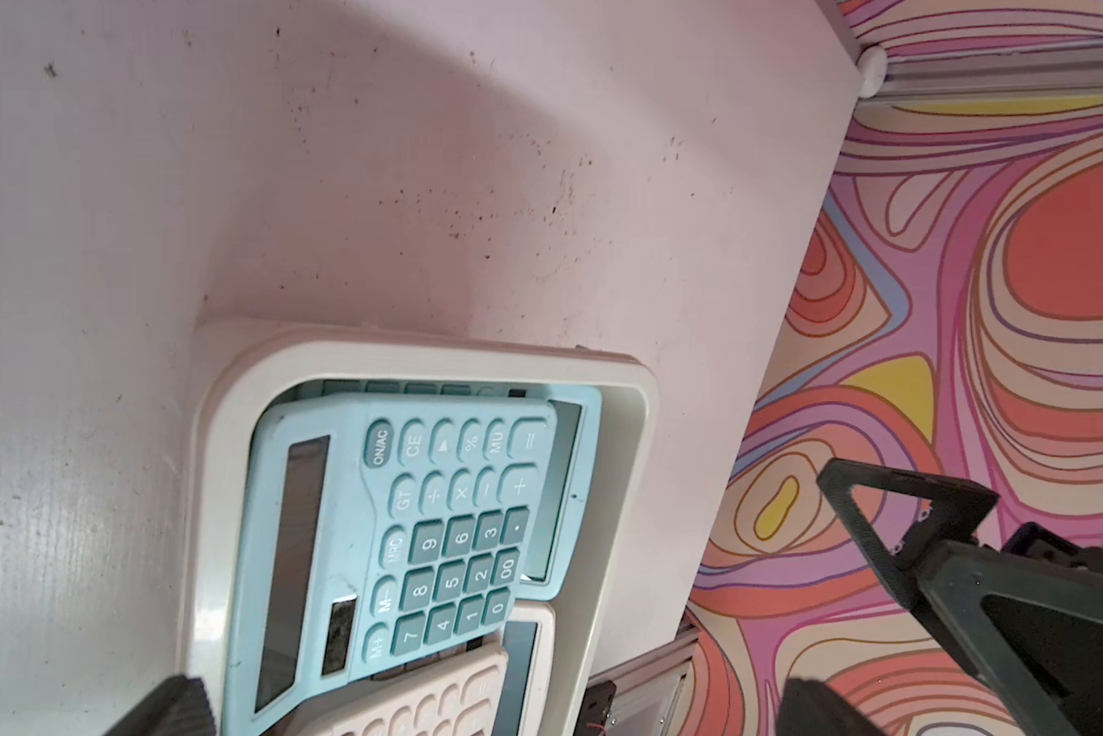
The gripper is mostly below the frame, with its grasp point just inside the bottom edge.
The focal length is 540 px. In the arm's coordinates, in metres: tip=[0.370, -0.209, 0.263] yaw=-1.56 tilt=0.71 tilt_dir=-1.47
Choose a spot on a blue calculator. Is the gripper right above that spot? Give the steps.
Blue calculator: pixel (415, 487)
Where the gripper would land: (290, 458)
Error right in the image ≈ 0.047 m
Error up in the image ≈ -0.032 m
Image right, in the arm's axes = (cos(yaw), sin(yaw)) = (cos(-1.56), sin(-1.56)) = (0.011, -1.000)
Image up, in the arm's axes = (-sin(yaw), cos(yaw)) = (1.000, 0.011)
Move = error right · image right + error up · image up = 0.047 · (0.011, -1.000) + (-0.032) · (1.000, 0.011) = (-0.031, -0.047) m
Goal = tip + move = (0.370, -0.209) + (-0.031, -0.047) = (0.339, -0.256) m
Distance to move = √((-0.031)² + (-0.047)²) = 0.056 m
Lined up (within 0.02 m)? 0.056 ≥ 0.02, so no
